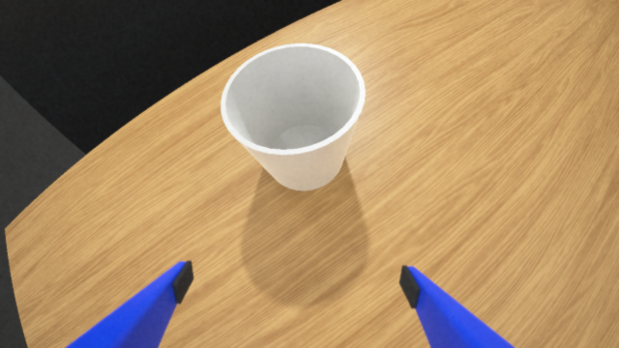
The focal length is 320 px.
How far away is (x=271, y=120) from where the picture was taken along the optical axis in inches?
9.88

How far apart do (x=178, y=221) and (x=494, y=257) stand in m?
0.249

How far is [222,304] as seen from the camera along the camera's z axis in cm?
21.3

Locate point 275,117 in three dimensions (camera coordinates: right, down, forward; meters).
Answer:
(-0.027, -0.045, 0.252)

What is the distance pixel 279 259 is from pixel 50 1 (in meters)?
0.584

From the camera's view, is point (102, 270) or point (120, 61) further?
point (120, 61)

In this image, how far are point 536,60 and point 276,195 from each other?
1.070ft

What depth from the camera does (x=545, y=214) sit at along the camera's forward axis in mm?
216

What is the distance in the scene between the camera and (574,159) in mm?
233

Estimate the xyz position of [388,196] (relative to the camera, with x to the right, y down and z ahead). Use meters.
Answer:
(0.060, 0.017, 0.239)

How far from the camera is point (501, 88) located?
27.6 centimetres

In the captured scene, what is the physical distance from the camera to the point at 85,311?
215 mm

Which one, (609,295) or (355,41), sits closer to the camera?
(609,295)

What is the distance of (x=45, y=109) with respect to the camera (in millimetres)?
512

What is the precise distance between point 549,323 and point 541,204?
98 millimetres

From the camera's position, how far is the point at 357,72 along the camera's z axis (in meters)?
0.193

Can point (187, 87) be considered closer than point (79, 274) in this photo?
No

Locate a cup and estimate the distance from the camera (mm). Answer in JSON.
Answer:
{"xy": [295, 111], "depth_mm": 258}
